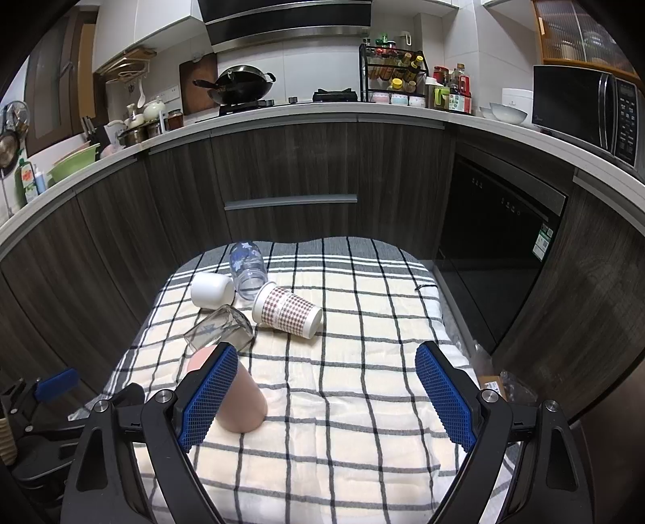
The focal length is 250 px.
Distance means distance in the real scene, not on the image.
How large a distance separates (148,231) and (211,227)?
0.332 meters

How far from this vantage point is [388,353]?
0.354 metres

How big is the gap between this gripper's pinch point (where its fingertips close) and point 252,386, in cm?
17.9

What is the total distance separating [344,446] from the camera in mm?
247

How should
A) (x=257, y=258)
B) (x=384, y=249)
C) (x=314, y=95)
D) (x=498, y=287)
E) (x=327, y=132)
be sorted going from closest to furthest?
1. (x=257, y=258)
2. (x=384, y=249)
3. (x=498, y=287)
4. (x=327, y=132)
5. (x=314, y=95)

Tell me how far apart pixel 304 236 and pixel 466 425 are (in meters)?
1.113

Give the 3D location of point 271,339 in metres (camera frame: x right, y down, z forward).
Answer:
(-0.088, 0.101, 0.386)

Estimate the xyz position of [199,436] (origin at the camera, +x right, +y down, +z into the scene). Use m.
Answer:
(-0.045, 0.056, 0.066)

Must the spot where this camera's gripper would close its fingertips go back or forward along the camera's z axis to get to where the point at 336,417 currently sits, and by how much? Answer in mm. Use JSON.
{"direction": "forward", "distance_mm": 149}

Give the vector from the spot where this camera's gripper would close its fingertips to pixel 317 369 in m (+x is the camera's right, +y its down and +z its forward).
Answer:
(-0.015, 0.097, 0.211)

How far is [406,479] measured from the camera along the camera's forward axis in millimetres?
203

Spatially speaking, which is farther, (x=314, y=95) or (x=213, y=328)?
(x=314, y=95)

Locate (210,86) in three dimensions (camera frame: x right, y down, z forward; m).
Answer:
(-0.498, -0.817, 0.748)

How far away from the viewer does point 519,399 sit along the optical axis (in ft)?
1.428

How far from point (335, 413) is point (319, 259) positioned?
0.346m

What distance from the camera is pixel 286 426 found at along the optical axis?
10.57 inches

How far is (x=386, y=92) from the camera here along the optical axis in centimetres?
95.5

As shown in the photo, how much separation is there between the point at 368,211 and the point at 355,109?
0.451 meters

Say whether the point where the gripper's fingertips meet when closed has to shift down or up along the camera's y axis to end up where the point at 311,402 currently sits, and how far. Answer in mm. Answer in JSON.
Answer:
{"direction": "down", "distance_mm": 128}

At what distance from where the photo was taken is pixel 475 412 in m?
0.062

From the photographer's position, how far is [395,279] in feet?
1.604

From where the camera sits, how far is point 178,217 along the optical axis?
41.76 inches

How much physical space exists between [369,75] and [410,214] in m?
0.852

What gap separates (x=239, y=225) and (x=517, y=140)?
1130 millimetres

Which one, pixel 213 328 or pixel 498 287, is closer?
pixel 213 328

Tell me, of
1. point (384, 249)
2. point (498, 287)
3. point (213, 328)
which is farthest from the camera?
point (498, 287)
